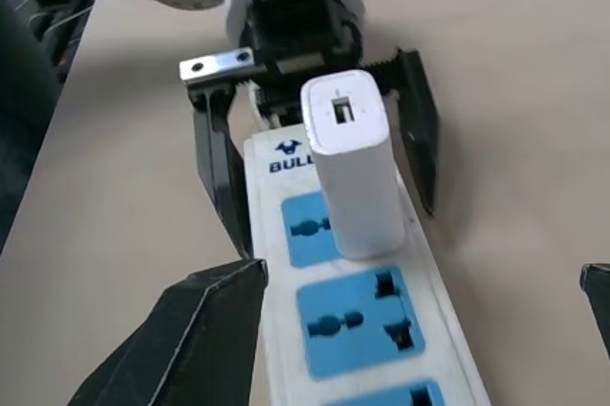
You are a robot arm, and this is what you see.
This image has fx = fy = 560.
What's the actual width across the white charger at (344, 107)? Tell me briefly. Just about 22 millimeters.
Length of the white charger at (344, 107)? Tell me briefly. Looks like 58 millimeters.
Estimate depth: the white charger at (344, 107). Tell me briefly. Maybe 167 millimeters.
